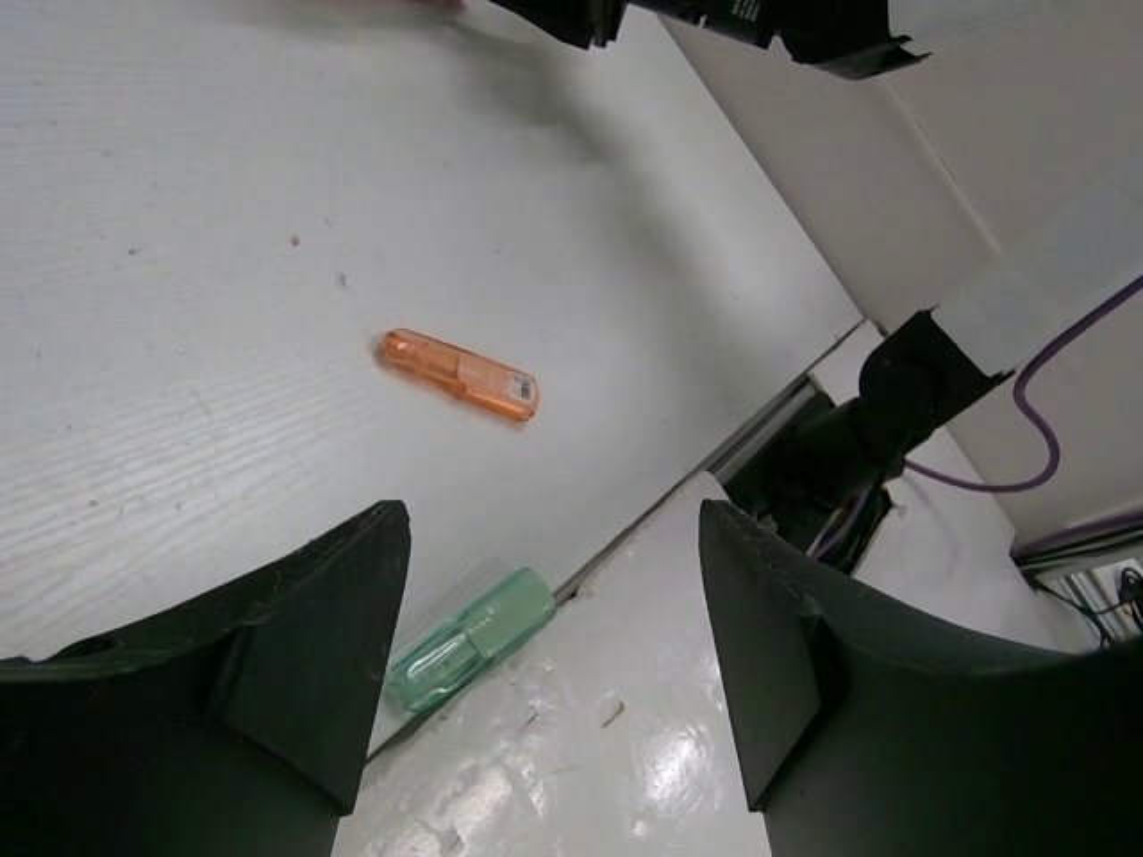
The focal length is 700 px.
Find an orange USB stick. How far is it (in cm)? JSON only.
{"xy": [506, 391], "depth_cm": 35.2}
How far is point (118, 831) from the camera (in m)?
0.061
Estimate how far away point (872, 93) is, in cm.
67.0
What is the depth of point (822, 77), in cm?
68.9
